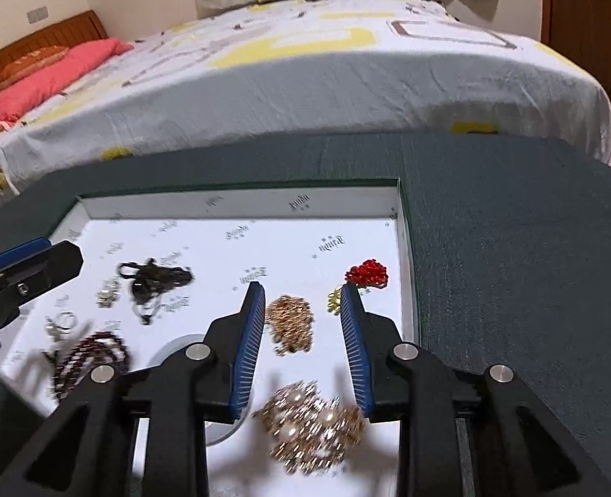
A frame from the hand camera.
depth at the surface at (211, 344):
87 millimeters.
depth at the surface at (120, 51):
1194 millimeters.
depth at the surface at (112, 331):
201 millimeters.
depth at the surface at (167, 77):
453 millimeters.
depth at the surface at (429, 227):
238 millimeters.
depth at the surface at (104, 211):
293 millimeters.
